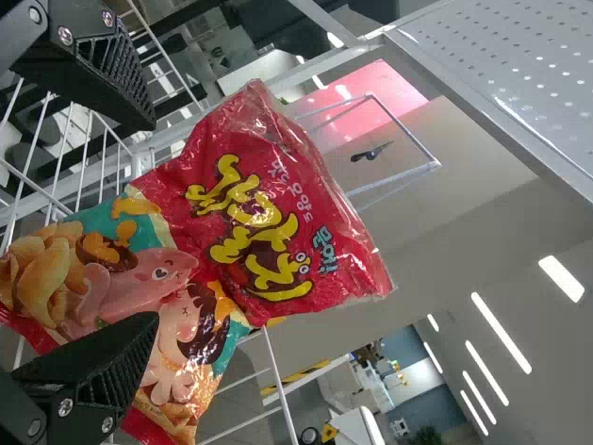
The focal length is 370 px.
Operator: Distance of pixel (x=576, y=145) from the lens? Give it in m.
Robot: Maybe 0.276 metres.
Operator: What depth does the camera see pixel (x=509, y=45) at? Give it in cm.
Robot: It's roughly 36.3 centimetres from the lens.
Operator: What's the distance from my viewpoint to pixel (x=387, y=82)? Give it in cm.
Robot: Depth: 208.6 centimetres.
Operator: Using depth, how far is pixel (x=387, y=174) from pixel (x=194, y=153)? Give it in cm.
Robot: Around 147.3 centimetres, point to point.
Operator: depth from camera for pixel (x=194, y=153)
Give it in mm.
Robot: Around 243 millimetres.
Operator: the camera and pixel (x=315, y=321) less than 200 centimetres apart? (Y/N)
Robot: Y.
